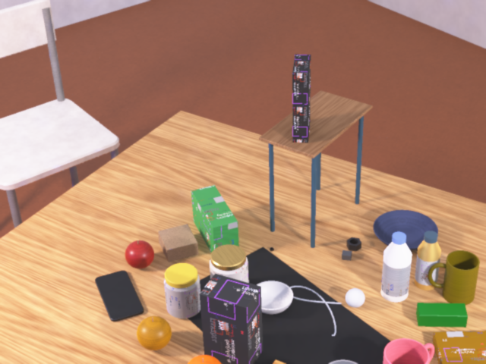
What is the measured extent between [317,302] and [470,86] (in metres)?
2.484

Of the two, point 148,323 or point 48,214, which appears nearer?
point 148,323

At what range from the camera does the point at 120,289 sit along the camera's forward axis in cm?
198.8

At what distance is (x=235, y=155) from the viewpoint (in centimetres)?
247.1

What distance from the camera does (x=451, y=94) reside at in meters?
4.061

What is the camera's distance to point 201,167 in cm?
242.0

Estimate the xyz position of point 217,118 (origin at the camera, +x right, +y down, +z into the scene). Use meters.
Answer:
(-0.117, -0.291, 3.944)

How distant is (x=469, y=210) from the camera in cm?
221.1

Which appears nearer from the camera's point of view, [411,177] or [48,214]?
[48,214]

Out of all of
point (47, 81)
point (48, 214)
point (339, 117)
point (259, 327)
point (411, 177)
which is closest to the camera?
point (259, 327)

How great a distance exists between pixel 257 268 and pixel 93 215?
0.488 meters

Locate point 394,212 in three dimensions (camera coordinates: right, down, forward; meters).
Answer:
(0.381, 0.077, 2.166)

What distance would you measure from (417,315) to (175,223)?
2.197ft

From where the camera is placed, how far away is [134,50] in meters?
4.583

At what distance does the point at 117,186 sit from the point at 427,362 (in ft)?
3.428

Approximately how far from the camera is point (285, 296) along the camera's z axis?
1.940 m

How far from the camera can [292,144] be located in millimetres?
1968

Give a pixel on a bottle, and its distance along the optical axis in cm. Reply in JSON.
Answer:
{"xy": [396, 269], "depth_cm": 188.1}
